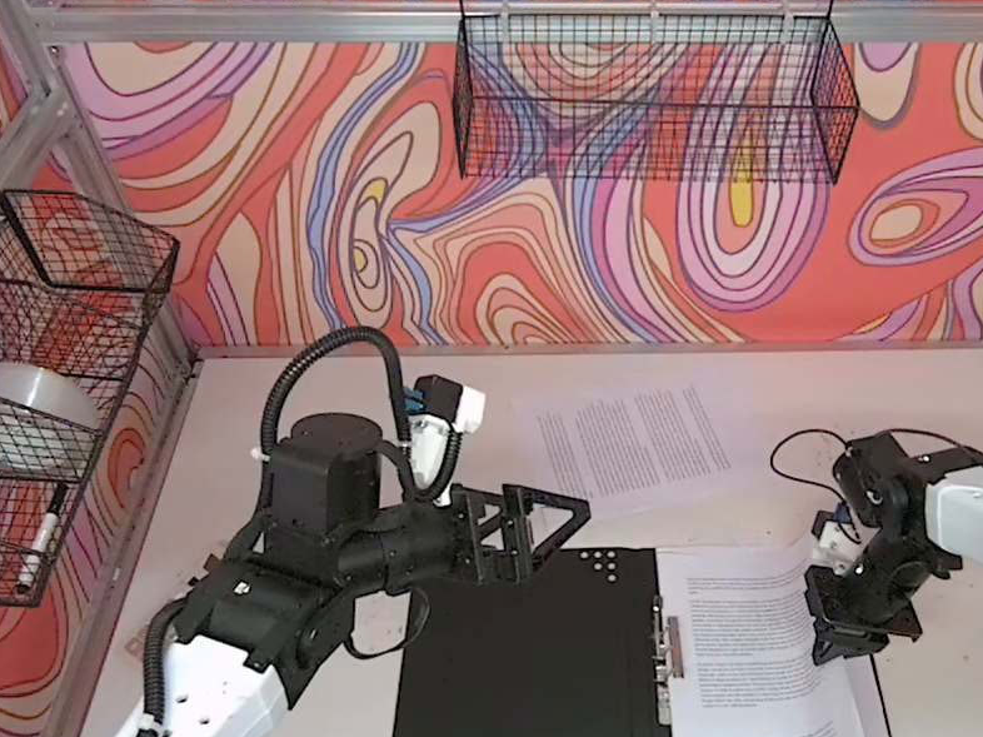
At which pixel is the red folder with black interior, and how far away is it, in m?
(544, 701), 0.919 m
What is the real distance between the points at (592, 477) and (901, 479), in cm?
45.1
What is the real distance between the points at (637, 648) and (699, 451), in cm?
28.2
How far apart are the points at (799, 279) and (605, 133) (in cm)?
33.8
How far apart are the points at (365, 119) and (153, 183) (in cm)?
26.8
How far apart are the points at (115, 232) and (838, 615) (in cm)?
75.6
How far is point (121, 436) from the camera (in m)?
1.12
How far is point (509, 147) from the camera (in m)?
1.06
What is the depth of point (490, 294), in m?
1.21
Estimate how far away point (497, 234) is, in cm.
114.2
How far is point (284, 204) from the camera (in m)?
1.11
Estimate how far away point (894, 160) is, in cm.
106.9
